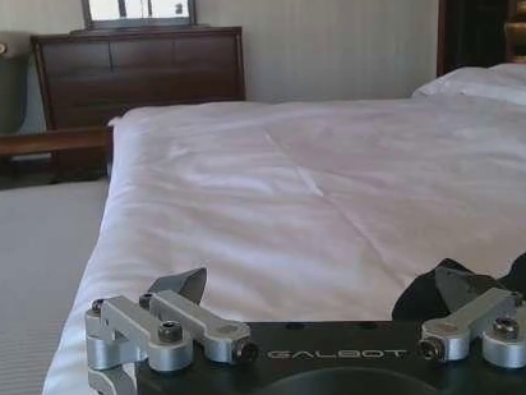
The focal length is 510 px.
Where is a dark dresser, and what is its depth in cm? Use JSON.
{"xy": [97, 76], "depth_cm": 284.9}
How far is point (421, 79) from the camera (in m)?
3.914
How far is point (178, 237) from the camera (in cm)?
60.1
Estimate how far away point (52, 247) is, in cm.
101.2
